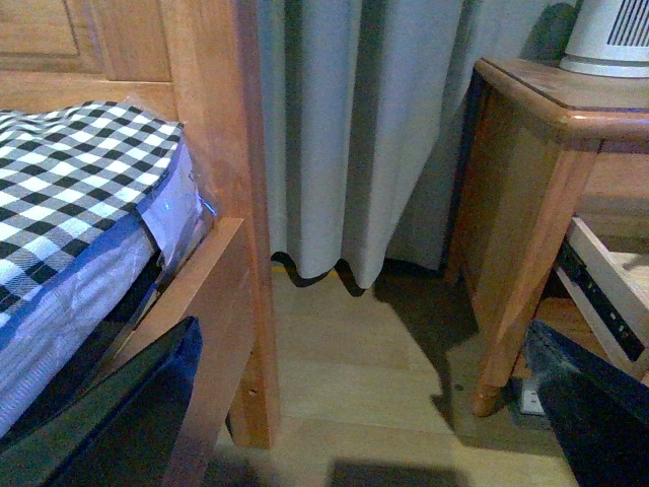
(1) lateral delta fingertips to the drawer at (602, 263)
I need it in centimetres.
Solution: 26.2 right
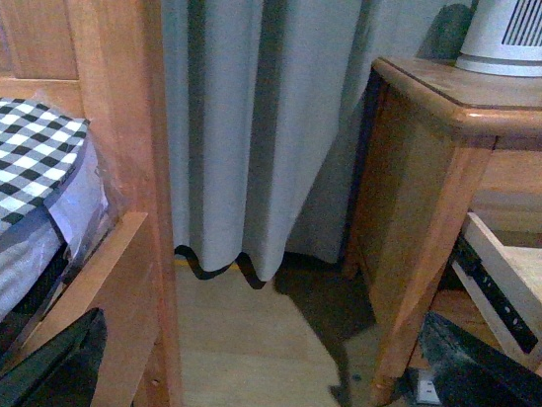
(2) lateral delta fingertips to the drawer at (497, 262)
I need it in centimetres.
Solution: 26.2 right
